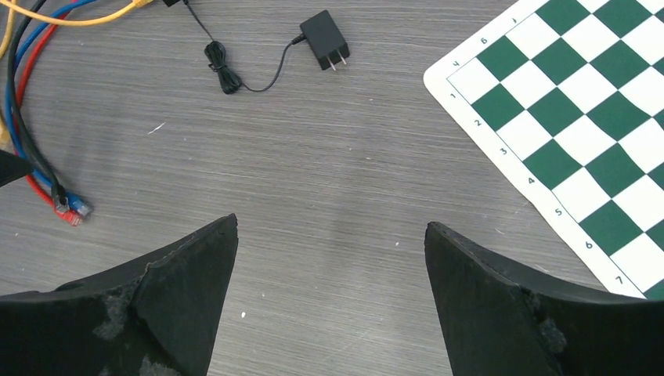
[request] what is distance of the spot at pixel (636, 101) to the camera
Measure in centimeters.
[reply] Estimated at 31.2 cm.
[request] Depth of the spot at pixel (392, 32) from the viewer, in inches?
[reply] About 14.5 in from the camera.
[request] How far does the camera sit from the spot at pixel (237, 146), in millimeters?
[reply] About 380 mm.
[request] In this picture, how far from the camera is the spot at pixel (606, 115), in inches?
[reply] 12.4 in.
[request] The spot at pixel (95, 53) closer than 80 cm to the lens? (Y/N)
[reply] Y
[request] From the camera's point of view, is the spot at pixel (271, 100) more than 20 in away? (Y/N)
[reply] N
